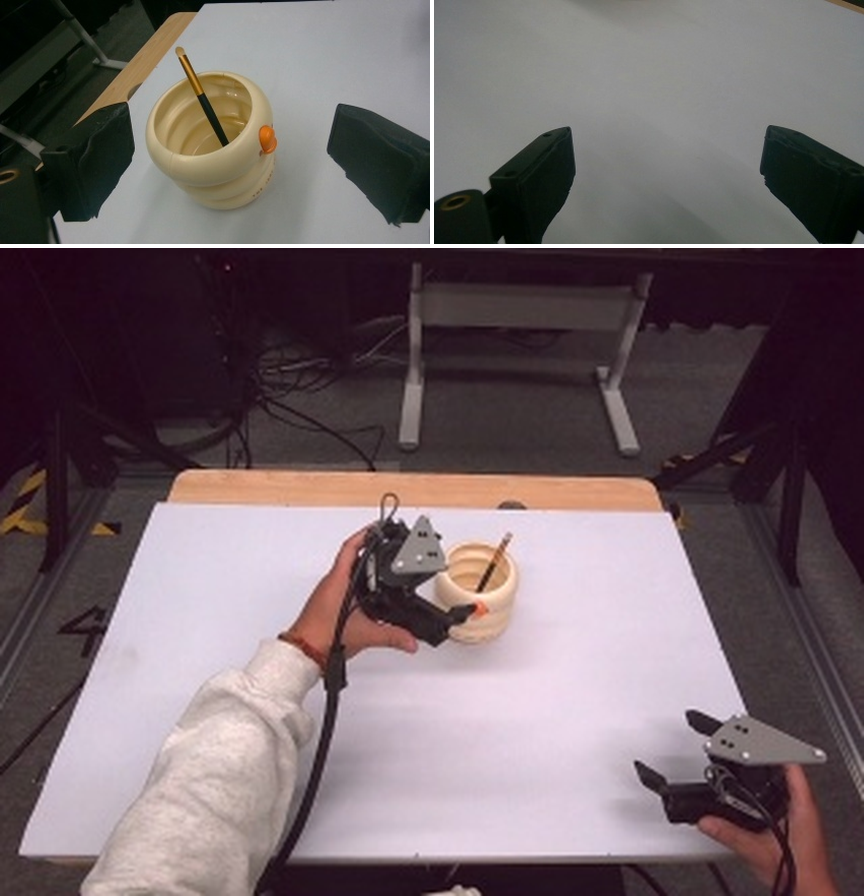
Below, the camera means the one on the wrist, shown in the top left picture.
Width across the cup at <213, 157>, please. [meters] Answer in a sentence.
Width-wise, the cup at <213, 157> comes in at 0.090 m.

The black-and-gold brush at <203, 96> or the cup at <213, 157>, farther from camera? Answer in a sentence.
Checking the black-and-gold brush at <203, 96> against the cup at <213, 157>, the farther from the camera turns out to be the black-and-gold brush.

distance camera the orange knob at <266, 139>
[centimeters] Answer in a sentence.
The distance between the lens and the orange knob at <266, 139> is 15.0 cm.

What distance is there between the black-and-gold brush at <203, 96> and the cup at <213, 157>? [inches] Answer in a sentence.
The estimated distance from the cup at <213, 157> to the black-and-gold brush at <203, 96> is 2.5 in.

